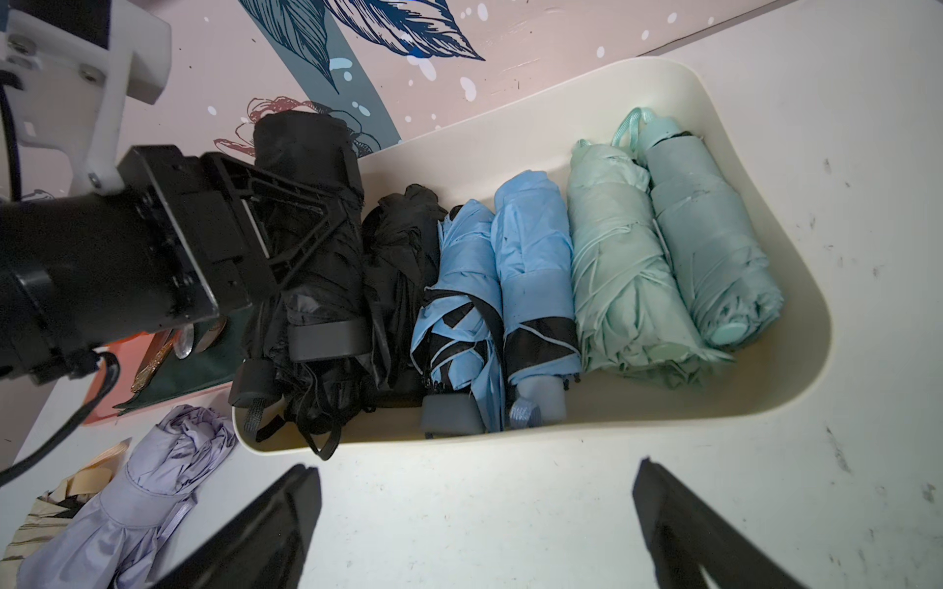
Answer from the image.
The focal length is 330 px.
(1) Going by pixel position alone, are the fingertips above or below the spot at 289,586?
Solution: In the image, the fingertips are above the spot at 289,586.
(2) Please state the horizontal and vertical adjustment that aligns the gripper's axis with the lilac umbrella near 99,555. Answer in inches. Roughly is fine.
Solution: You'd move 12 inches left and 8 inches down.
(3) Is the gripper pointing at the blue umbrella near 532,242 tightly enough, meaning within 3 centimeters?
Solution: No
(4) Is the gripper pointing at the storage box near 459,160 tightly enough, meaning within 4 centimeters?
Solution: No
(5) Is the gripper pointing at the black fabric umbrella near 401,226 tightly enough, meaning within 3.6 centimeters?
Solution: No
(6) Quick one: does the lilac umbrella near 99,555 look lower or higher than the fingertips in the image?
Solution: In the image, the lilac umbrella near 99,555 appears lower than the fingertips.
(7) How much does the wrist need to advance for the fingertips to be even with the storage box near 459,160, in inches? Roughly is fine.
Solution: Roughly 11 inches.
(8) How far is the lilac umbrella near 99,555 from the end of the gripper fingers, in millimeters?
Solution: The lilac umbrella near 99,555 is 376 millimeters away.
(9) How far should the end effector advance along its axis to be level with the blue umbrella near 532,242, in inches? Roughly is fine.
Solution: Approximately 6 inches.
